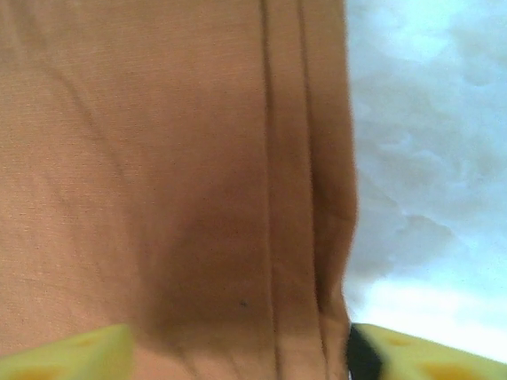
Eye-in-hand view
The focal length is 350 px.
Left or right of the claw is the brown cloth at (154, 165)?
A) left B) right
A
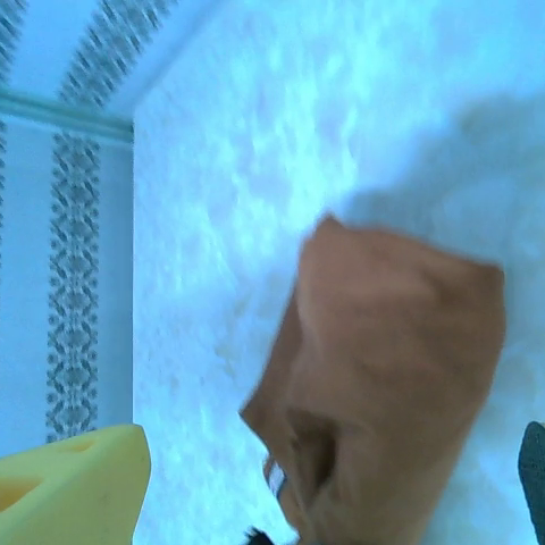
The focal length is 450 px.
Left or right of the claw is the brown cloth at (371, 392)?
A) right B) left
A
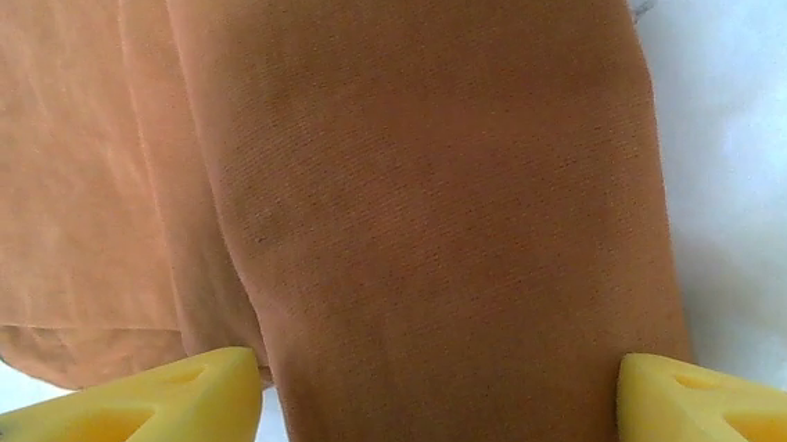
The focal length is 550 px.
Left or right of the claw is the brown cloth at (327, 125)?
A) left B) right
A
